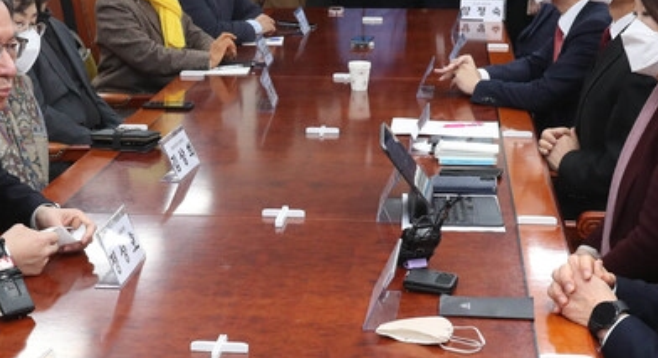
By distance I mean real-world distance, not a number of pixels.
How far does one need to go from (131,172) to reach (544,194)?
3.53ft

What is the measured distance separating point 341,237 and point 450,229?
0.26 meters

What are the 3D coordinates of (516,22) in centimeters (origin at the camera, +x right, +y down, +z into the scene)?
(111, -92, 719)

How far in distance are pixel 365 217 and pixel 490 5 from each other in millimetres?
3478

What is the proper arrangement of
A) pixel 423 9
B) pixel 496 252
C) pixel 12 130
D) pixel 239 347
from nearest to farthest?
pixel 239 347 → pixel 496 252 → pixel 12 130 → pixel 423 9

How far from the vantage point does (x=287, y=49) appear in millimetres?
5300

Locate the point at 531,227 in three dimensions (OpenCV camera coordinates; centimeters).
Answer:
(46, 11, 274)

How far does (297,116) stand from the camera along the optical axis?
3.89 meters

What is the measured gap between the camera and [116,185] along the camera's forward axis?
3044 mm

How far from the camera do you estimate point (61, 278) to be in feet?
7.78

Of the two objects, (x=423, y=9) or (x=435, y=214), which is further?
(x=423, y=9)

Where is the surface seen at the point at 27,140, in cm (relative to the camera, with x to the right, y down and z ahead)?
(-86, -11, 340)

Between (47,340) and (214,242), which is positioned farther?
(214,242)

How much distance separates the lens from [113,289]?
2.30m

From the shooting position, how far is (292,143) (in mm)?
3511

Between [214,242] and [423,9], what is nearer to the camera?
[214,242]

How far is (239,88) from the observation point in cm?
440

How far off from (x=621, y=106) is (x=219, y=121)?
1279 mm

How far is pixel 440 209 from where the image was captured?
272 cm

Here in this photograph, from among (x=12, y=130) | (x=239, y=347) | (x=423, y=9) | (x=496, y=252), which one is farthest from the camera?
(x=423, y=9)

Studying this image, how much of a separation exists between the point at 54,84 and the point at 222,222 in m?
1.57

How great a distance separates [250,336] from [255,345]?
38mm

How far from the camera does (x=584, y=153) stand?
11.2 ft
